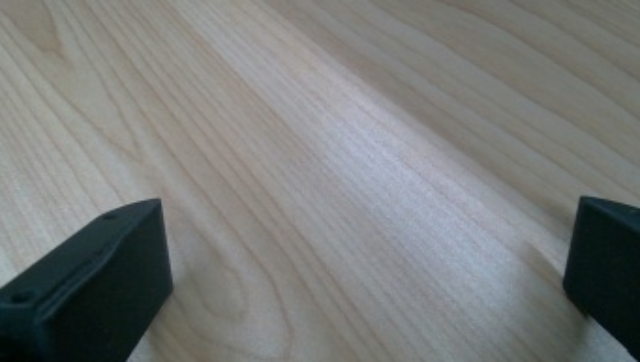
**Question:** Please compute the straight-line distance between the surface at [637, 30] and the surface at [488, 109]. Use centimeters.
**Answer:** My estimate is 6.3 cm.

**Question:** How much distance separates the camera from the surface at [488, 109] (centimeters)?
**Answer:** Around 11.4 cm.

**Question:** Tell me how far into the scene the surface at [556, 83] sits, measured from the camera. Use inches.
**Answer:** The surface at [556, 83] sits about 4.7 in away.

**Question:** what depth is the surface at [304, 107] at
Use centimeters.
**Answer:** The camera is 11.4 cm from the surface at [304, 107].

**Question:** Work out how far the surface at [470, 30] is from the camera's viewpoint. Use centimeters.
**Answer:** Roughly 12.8 cm from the viewpoint.

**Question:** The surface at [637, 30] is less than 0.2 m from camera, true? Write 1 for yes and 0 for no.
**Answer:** 1

